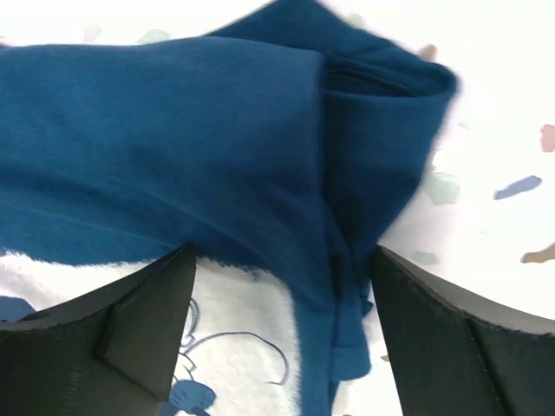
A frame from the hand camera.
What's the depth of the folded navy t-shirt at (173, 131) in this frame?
Approximately 10.1 cm
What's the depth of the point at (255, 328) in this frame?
Approximately 16.0 cm
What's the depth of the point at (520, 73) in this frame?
Approximately 10.7 cm
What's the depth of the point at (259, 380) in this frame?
Approximately 17.3 cm
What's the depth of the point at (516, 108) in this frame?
Approximately 11.2 cm
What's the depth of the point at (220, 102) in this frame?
Approximately 9.9 cm
